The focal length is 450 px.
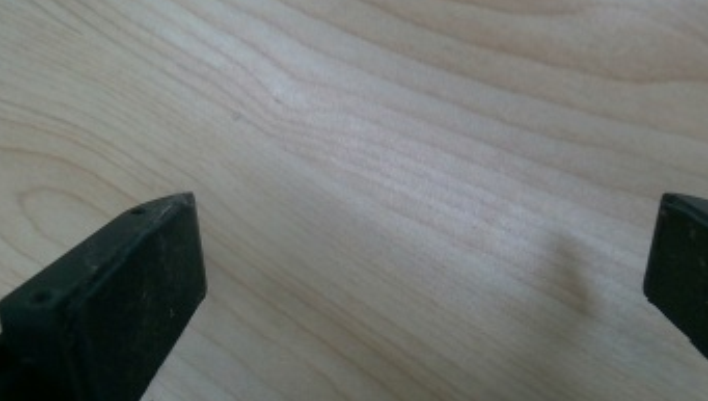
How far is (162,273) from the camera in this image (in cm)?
8.0

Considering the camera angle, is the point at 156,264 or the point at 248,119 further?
the point at 248,119

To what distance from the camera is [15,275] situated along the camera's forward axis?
0.119m

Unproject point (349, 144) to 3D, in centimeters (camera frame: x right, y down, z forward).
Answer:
(-0.1, -1.5, 12.1)

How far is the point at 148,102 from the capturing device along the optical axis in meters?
0.127

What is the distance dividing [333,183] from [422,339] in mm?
45

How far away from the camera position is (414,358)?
109mm

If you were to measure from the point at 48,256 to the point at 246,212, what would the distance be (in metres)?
0.050

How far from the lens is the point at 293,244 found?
116 mm

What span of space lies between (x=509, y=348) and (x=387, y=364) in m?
0.030

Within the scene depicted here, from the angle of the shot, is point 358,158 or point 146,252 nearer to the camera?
point 146,252

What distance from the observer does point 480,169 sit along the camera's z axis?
11.7cm

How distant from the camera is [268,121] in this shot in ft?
0.405

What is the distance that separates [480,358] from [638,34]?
0.331 ft

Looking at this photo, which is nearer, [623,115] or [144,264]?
[144,264]

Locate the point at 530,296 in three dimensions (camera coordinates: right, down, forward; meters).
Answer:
(0.044, 0.024, 0.110)

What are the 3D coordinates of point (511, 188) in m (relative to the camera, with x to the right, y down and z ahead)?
(0.042, -0.003, 0.116)

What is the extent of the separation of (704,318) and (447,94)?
0.078m

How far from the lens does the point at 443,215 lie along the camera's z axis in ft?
0.379

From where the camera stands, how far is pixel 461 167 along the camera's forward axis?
118 mm

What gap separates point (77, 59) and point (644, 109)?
0.521ft
